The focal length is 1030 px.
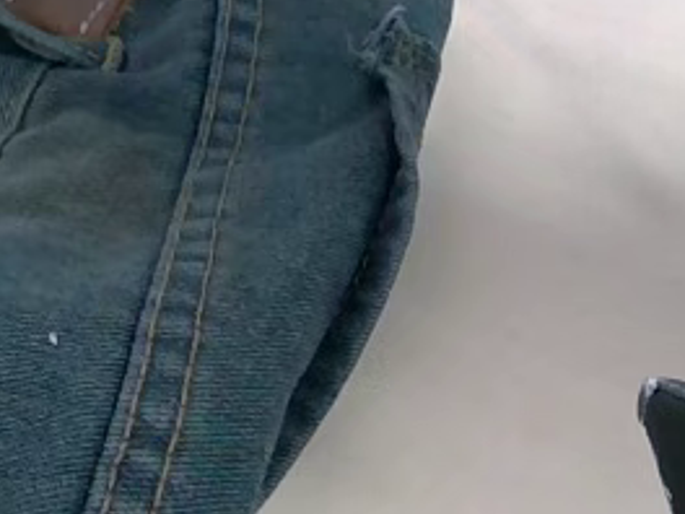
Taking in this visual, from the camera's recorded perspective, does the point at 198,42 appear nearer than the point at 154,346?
No

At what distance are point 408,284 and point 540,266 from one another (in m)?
0.032

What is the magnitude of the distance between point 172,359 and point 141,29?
10.5 cm

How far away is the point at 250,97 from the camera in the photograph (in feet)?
0.772

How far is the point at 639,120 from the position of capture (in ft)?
0.939

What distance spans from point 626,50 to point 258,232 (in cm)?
15.4

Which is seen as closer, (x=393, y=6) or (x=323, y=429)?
(x=323, y=429)

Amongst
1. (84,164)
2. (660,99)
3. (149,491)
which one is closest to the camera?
(149,491)

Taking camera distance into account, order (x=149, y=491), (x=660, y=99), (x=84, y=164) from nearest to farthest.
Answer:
(x=149, y=491) < (x=84, y=164) < (x=660, y=99)

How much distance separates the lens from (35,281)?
0.600 feet

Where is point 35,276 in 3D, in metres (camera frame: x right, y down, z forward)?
(-0.056, 0.003, 0.184)

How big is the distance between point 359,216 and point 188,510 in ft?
0.253

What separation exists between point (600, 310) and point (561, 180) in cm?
4.3

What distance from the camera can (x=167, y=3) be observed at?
25.3cm

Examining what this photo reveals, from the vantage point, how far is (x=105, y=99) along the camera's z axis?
22.8cm

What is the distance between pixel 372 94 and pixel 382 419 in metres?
0.082

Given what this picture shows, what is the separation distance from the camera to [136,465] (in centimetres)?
16.1

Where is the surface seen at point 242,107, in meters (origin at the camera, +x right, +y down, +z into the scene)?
(-0.023, -0.033, 0.233)

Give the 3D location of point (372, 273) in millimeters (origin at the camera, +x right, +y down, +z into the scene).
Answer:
(5, 3, 205)

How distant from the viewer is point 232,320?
18.7 centimetres

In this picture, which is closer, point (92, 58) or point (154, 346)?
point (154, 346)

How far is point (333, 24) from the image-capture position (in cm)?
25.5

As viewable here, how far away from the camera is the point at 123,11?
250mm
